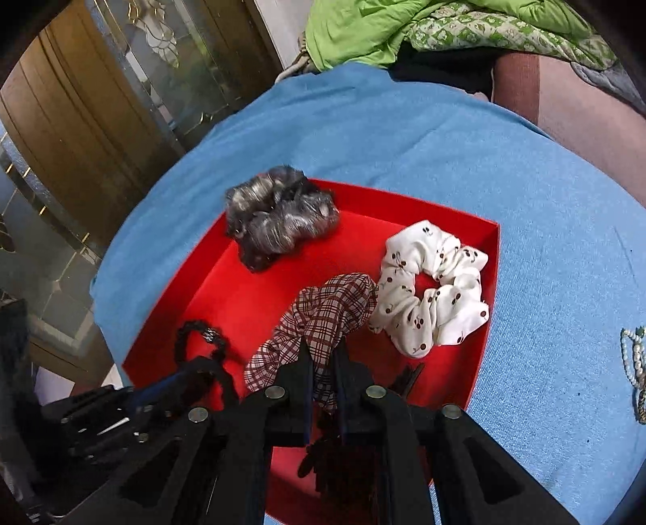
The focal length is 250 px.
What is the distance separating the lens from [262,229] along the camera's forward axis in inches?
6.51

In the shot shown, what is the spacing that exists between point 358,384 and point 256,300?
131mm

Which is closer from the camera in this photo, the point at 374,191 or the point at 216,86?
the point at 374,191

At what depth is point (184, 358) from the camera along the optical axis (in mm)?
179

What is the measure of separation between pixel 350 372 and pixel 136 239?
39.2 cm

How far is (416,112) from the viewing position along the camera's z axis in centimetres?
31.3

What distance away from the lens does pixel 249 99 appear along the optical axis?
2.638 ft

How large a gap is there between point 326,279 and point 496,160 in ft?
0.867

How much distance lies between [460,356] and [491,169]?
22.9cm

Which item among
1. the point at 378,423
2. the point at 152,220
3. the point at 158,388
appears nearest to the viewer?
the point at 378,423

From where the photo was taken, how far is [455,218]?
0.539 ft

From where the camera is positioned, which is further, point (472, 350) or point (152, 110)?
point (152, 110)

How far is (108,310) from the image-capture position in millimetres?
261

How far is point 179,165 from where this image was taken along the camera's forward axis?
0.404 meters

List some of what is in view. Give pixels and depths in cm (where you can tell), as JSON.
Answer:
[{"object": "wooden glass door", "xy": [100, 121]}, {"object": "blue cloth", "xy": [545, 201]}, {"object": "red tray", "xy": [456, 372], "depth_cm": 12.8}, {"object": "white cherry-print scrunchie", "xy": [431, 292], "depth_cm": 13.4}, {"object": "plaid scrunchie", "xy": [324, 315], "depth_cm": 11.4}, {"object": "pearl necklace", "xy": [634, 363]}]

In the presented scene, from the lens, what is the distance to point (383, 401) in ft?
0.236

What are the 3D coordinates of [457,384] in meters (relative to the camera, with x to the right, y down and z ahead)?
(0.084, 0.064, 0.122)

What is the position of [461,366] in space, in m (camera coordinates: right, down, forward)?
(0.087, 0.055, 0.126)
